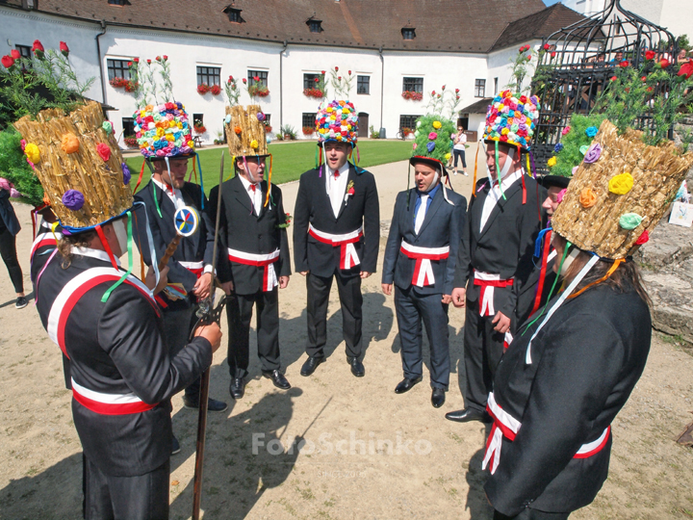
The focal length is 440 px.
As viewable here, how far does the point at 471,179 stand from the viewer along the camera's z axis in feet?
51.5

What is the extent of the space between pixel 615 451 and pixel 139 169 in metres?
16.9

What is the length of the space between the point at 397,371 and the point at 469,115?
111ft

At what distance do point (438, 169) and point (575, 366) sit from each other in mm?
2482

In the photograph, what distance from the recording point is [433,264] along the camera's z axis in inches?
147

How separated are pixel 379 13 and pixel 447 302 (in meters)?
38.1

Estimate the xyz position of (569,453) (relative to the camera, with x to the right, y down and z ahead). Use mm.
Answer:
(779, 675, 1544)

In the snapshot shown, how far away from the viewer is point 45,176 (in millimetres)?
1673

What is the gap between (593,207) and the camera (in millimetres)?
1586

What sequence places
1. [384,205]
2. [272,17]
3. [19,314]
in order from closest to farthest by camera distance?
[19,314] < [384,205] < [272,17]

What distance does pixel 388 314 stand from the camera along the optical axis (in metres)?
5.67

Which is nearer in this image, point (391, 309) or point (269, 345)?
point (269, 345)

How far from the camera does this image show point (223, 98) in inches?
1188

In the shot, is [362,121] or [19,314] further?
[362,121]

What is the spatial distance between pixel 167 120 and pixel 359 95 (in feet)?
110

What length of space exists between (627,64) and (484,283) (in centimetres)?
586

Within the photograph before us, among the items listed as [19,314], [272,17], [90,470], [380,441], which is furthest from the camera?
[272,17]

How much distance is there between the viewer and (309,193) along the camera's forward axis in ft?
13.8

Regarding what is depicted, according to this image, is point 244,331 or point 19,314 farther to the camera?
point 19,314

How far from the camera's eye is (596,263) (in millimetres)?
1627

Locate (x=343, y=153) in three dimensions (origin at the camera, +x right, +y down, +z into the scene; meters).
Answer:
(-0.03, -1.01, 4.18)

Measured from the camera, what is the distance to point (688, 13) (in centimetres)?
2375

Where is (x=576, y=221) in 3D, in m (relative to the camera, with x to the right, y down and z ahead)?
(0.85, -0.15, 1.64)
